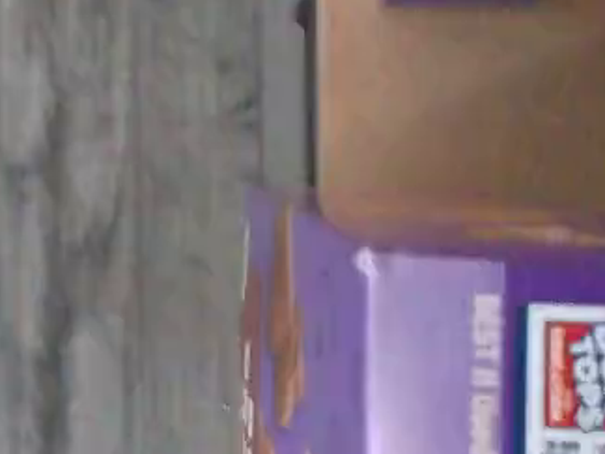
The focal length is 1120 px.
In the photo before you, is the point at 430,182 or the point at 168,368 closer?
the point at 430,182

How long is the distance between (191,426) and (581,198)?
168 millimetres

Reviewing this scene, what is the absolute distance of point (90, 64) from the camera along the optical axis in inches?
16.63

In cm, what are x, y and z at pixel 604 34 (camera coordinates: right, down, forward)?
(9.5, -6.1, 36.7)

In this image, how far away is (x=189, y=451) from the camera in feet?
1.405

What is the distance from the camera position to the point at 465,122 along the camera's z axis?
0.364 metres

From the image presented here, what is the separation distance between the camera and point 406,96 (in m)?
0.363

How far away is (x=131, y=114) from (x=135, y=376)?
10.0 cm

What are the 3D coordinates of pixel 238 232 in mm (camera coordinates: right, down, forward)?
(-25, 2, 429)

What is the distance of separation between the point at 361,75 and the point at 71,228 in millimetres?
132

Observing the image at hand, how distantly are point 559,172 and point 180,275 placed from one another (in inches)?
5.74

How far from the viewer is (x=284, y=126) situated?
1.411 feet

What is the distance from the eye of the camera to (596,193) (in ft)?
1.203

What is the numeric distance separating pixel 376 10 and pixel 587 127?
7.6cm

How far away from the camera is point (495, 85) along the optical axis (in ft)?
1.196

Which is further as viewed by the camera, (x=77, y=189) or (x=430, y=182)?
(x=77, y=189)

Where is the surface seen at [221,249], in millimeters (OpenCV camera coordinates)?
(-31, 9, 428)

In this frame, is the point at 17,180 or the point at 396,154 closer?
the point at 396,154

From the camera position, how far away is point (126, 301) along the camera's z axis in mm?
425

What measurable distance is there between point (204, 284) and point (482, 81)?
133 mm

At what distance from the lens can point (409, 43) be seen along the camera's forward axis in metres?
0.362
